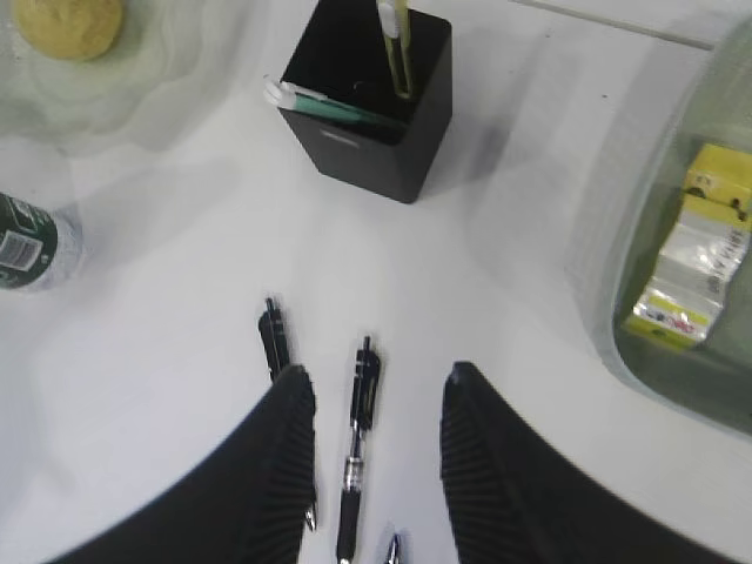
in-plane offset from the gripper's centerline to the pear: Left 20.6 cm, then up 5.5 cm.
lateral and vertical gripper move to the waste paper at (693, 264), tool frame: Right 18.2 cm, then down 6.3 cm.
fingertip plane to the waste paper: 18.8 cm.
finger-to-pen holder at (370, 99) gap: 30.8 cm.
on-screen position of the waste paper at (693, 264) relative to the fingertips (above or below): Above.
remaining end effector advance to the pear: 34.0 cm.
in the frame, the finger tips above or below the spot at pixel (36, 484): Above.
